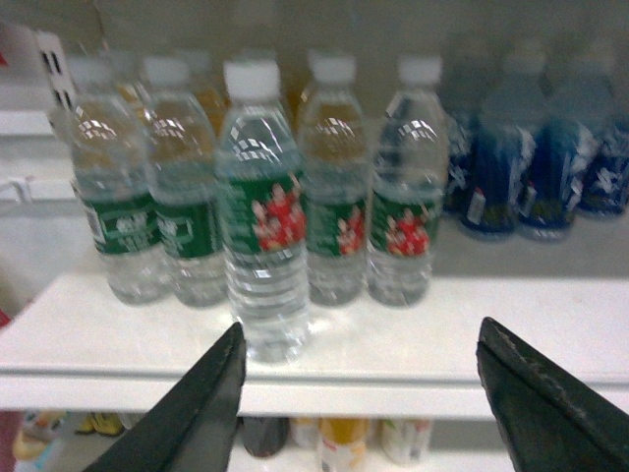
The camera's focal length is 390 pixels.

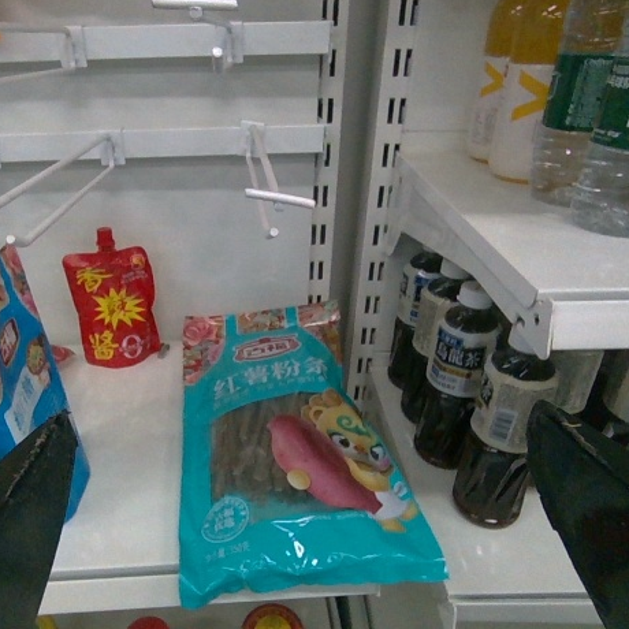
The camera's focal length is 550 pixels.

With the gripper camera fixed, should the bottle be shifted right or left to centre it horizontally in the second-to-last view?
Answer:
left
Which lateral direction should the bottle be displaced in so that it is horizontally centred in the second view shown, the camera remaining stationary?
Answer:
left
